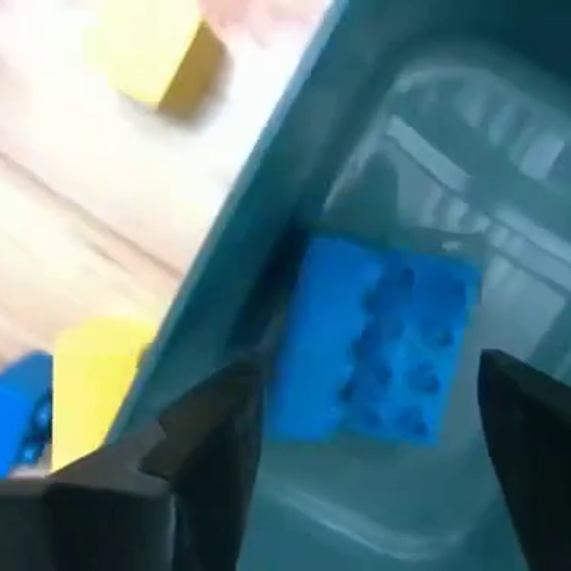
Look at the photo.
Tell me whether the blue block sits left of the fingers. Answer yes or no.
No.
If the hand keeps moving straight where it points, how far until the fingertips are level with the blue block?
54 millimetres.
